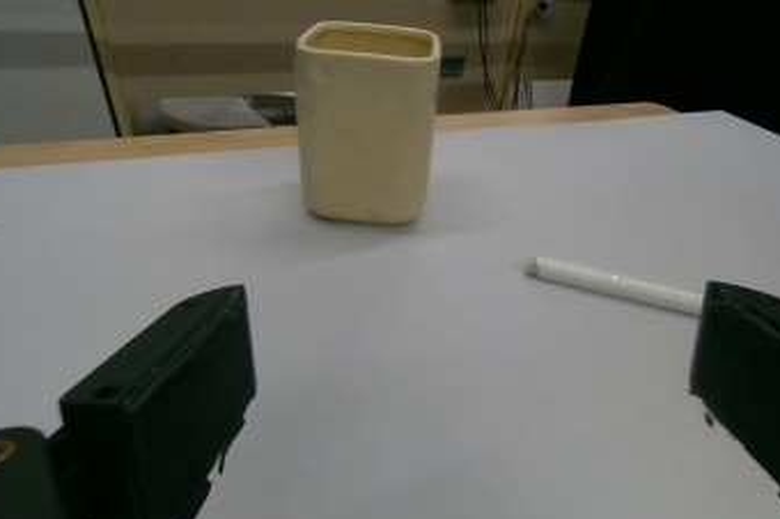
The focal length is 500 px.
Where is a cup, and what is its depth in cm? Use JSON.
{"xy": [368, 65], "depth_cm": 26.7}
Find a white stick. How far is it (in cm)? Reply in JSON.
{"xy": [554, 269], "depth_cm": 30.5}
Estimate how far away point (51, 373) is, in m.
0.219
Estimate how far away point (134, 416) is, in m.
0.059
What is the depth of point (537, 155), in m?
0.468
